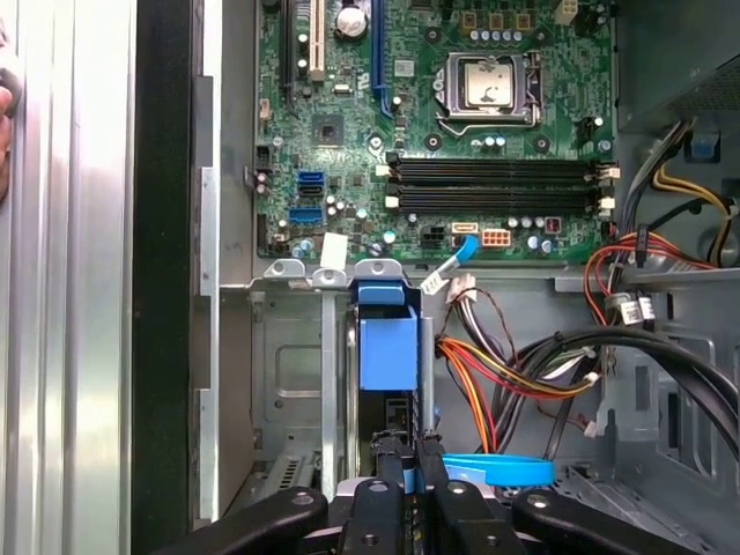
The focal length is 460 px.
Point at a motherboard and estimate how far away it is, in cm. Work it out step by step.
Location: (422, 124)
Edge pixels: (258, 131), (612, 131)
Size in the image = 612 - 258 = 354 px
Actual size ~ 24.7 cm
Depth = focal length * actual size / size in the image = 460 * 24.7 / 354 = 32.1 cm
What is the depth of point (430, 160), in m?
0.310
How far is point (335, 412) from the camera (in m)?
0.172
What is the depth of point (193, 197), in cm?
15.6
